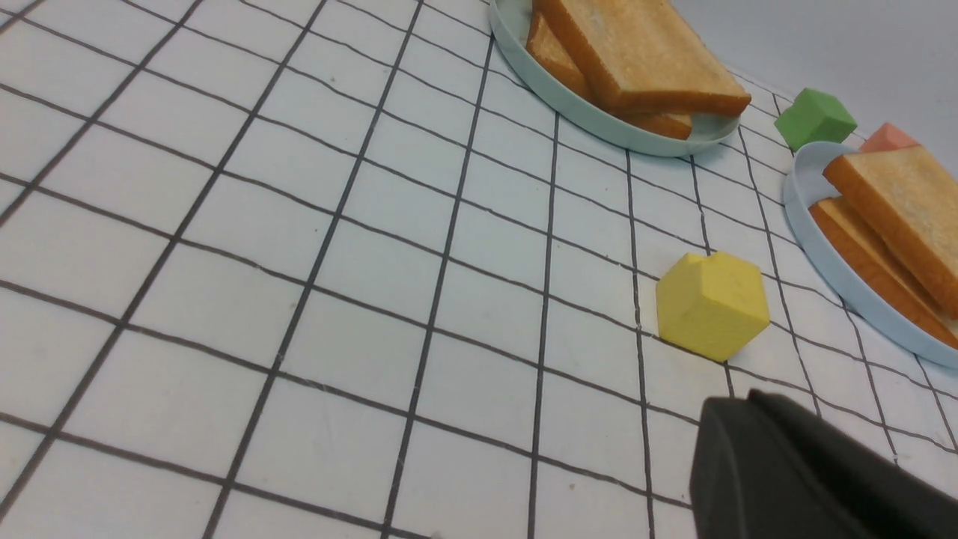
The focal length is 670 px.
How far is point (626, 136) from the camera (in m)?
0.39
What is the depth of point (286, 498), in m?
0.19
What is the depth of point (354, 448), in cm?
21.2
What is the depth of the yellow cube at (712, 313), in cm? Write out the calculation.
Real size ≈ 4.8 cm
Endpoints: (710, 256), (715, 360)
Apparent size = sqrt((715 - 710)^2 + (360 - 256)^2) = 104 px
Distance from the camera = focal length * real size / apparent size = 670 * 4.8 / 104 = 30.9 cm
